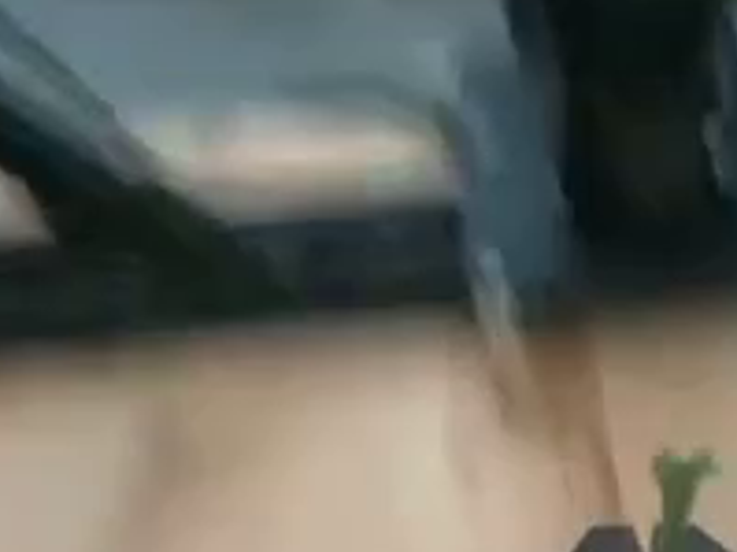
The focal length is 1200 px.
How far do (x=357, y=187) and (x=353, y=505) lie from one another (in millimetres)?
165

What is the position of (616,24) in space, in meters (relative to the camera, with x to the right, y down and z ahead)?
(0.072, -0.072, 0.344)

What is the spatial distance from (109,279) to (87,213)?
0.038m

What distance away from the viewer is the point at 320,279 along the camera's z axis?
0.403 meters

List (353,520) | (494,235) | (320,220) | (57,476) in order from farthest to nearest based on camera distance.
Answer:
(320,220)
(494,235)
(57,476)
(353,520)

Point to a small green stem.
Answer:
(679, 472)

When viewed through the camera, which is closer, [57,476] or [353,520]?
[353,520]

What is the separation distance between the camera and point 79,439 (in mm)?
376

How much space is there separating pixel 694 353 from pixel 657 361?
1.2 cm

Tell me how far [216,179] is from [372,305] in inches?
4.99

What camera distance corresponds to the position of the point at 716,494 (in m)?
0.307

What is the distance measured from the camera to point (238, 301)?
0.408m

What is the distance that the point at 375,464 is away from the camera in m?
0.342

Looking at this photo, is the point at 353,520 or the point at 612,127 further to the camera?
the point at 612,127

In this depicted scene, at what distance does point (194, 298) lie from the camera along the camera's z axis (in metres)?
0.410

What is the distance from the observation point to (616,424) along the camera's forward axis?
339 mm

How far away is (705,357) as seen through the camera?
0.361m

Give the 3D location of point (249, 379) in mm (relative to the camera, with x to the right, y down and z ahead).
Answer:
(-36, 34, 390)
